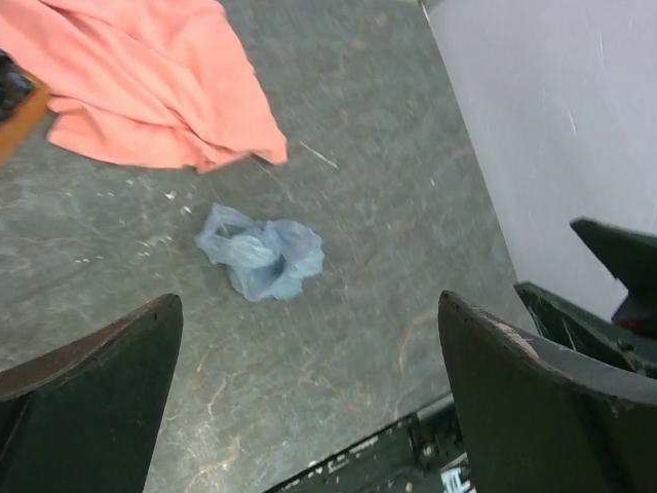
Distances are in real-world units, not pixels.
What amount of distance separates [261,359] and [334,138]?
34.4 cm

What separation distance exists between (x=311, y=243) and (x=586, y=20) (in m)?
0.60

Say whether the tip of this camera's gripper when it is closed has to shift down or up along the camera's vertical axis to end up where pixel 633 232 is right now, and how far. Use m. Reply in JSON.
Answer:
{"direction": "up", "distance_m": 0.030}

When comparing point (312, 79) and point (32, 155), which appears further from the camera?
point (312, 79)

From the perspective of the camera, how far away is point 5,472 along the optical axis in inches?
2.45

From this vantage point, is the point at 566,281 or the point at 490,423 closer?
the point at 490,423

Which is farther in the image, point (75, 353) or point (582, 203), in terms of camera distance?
point (582, 203)

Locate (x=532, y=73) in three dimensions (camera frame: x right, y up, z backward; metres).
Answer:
(0.359, 0.305, -0.791)

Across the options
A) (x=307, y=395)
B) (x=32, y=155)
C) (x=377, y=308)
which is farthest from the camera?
(x=377, y=308)

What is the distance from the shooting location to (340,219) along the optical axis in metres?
0.64

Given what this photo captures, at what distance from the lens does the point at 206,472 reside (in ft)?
1.49

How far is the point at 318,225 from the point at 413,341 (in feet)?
0.73

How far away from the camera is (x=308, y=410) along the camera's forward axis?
53.6cm

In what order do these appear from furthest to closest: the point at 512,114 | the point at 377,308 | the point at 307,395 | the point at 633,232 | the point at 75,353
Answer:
the point at 512,114
the point at 377,308
the point at 307,395
the point at 633,232
the point at 75,353

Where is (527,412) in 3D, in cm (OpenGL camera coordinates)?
(3.9, -3.3, -8.8)

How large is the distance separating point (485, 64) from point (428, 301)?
0.49 m

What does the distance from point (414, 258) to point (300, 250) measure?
0.27 m

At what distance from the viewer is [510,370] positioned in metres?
0.10

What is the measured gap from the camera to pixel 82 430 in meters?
0.08

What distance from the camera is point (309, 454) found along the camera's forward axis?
523 millimetres

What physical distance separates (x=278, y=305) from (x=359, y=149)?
0.29 m

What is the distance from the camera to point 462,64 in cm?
89.5

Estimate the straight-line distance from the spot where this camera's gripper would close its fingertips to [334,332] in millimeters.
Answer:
446

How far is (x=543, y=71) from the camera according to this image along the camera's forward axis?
0.78m

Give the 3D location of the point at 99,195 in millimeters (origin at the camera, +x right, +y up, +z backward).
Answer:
(-246, 54, -465)

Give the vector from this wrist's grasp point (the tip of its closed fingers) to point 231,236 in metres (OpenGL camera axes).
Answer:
(-0.100, 0.030, -0.334)

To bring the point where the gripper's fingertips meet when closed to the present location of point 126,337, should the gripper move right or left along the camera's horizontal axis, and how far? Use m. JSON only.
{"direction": "left", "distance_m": 0.041}
